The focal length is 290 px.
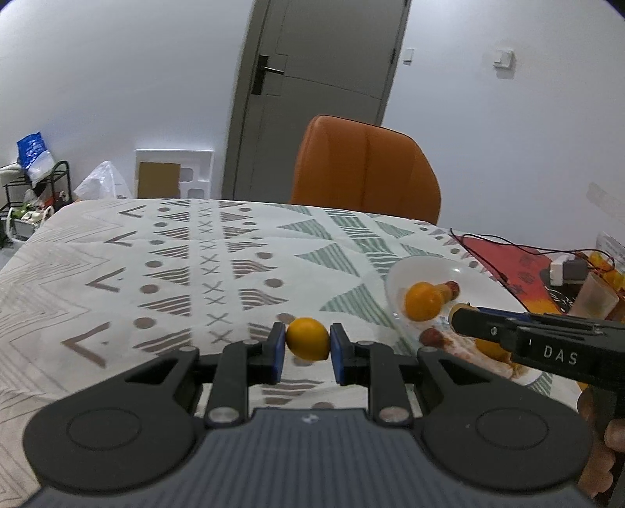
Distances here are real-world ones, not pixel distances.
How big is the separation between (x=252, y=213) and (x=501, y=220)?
92.1cm

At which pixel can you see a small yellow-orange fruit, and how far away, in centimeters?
(307, 338), 13.3 centimeters

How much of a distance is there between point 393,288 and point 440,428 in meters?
0.240

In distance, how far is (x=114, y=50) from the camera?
0.978 meters

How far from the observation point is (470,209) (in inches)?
41.28

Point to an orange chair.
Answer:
[365,167]

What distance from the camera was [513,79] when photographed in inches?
28.69

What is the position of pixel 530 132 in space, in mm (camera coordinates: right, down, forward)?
(769, -447, 720)

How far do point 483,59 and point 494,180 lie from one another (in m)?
0.550

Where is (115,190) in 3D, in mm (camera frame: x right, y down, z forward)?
(-1010, -369, 1236)

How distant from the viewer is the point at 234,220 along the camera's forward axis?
1.333 ft

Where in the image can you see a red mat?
[508,260]

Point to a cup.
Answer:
(596, 298)

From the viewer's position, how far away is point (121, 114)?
1.206 metres

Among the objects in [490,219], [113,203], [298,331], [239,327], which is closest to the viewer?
[298,331]

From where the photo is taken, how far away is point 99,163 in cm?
129.7

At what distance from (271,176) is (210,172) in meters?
0.362

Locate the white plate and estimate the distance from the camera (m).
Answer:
(394, 274), 0.303 m

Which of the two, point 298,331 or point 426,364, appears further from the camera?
point 298,331

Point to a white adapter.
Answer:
(566, 269)

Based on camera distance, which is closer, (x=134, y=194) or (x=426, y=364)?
(x=426, y=364)

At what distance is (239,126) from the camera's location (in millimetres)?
1458

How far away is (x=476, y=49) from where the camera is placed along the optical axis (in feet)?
2.825
